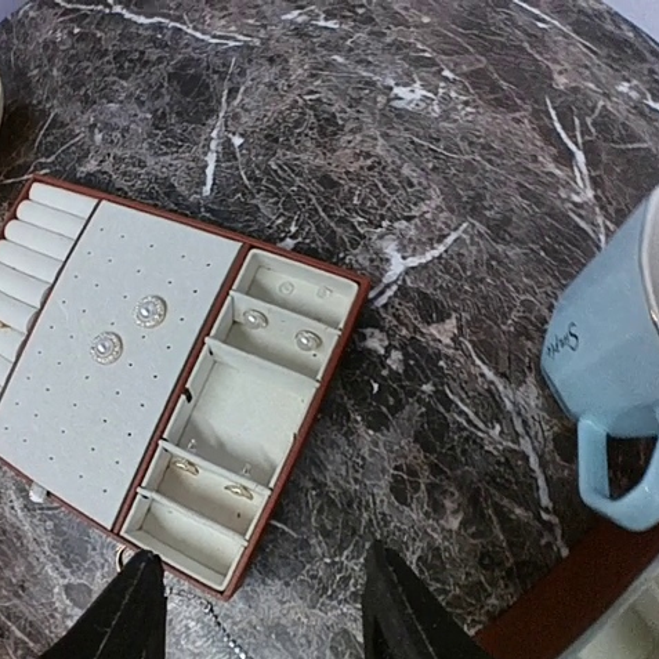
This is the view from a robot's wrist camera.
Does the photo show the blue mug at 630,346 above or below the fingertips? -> above
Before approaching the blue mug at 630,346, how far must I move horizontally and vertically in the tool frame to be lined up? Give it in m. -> right: 0.110 meters, up: 0.035 meters
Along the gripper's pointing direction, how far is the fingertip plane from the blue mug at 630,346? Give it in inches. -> 1.5 inches
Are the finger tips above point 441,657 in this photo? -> yes
